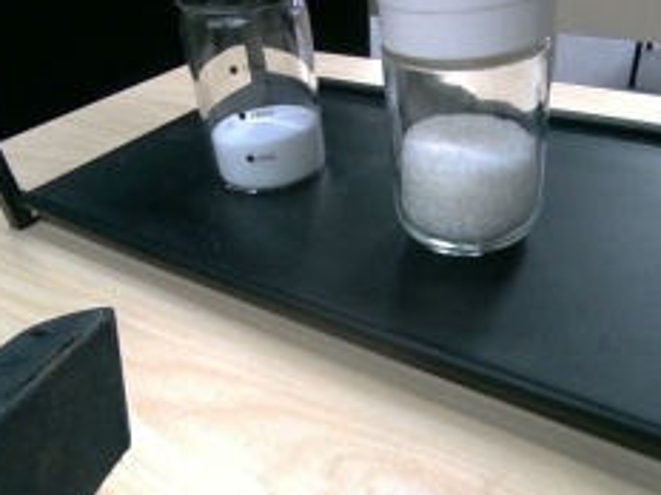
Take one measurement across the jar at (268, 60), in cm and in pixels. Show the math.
Physical span ≈ 5.4 cm
Opposite edges: (192, 74), (310, 53)
Span in pixels = √((310 − 192)² + (74 − 53)²) = 120 px
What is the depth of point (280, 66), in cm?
27.4
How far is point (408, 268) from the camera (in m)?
0.248
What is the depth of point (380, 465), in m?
0.187
